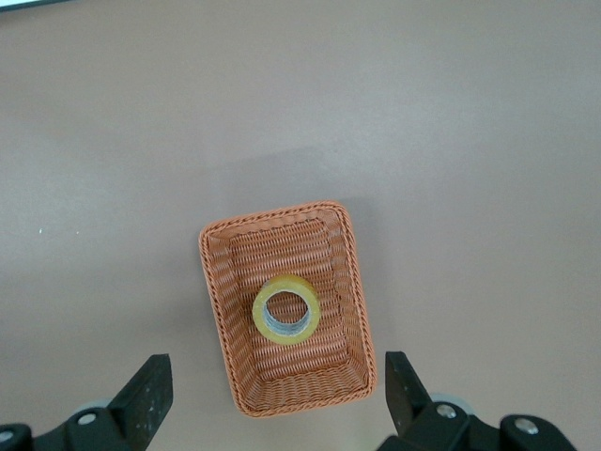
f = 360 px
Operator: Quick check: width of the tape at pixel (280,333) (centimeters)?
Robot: I'd estimate 11.0 centimeters.
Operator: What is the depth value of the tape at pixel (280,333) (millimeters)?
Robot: It's roughly 616 millimeters from the lens.
